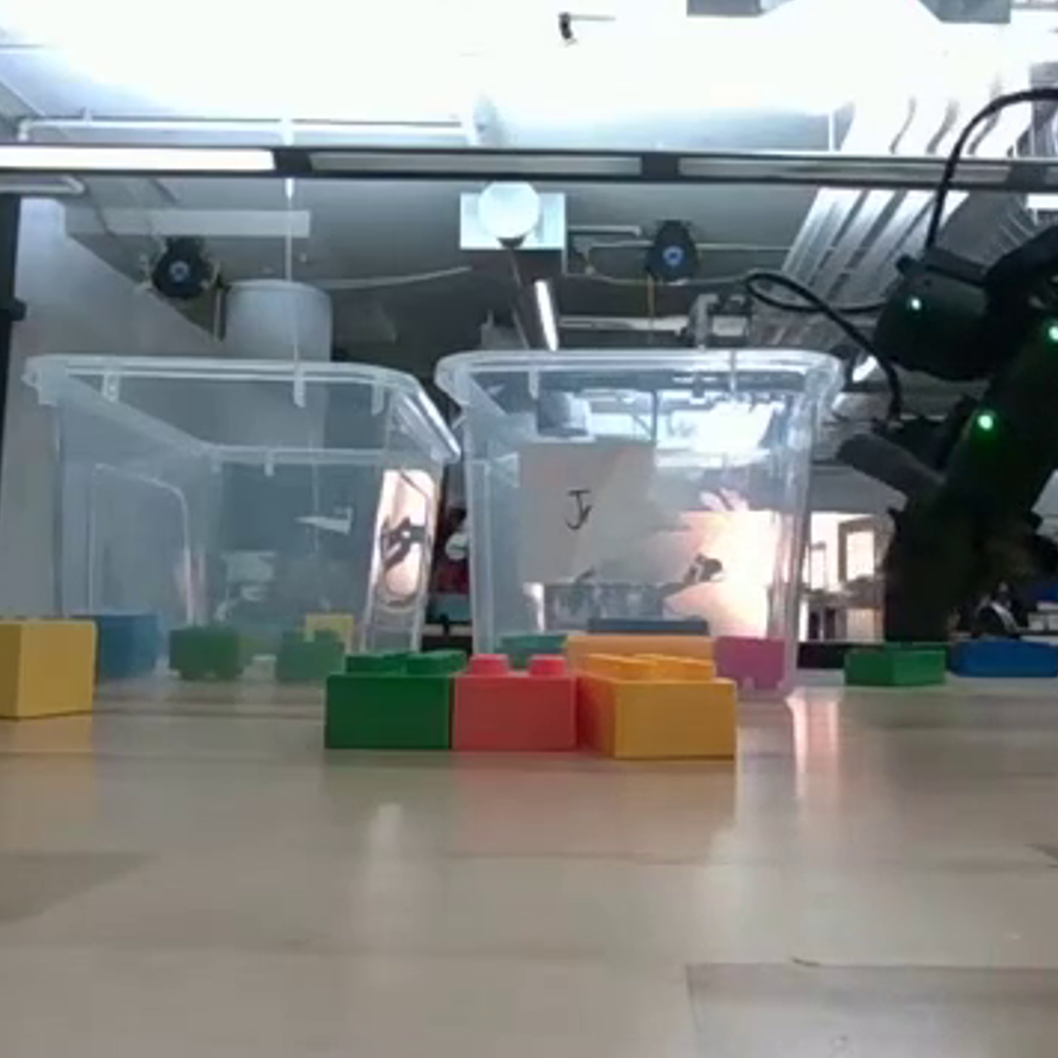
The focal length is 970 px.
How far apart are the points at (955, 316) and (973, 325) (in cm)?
1.2
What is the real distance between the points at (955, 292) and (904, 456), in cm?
13.4
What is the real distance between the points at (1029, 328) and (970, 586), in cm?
14.9
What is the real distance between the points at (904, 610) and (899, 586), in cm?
1.5
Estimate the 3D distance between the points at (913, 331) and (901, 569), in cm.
14.3
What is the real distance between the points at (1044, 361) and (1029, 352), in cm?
1.0
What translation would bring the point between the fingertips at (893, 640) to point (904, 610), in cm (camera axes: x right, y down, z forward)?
0.3, -1.9, -1.2
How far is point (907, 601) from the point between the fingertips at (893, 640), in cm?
2.8
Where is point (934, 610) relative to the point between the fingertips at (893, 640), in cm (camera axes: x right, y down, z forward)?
2.0, -1.9, -1.4
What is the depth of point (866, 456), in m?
0.517
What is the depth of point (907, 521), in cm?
55.3
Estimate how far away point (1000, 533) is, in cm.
55.8
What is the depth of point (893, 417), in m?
0.582
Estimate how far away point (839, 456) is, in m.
0.533
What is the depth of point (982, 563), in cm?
55.7
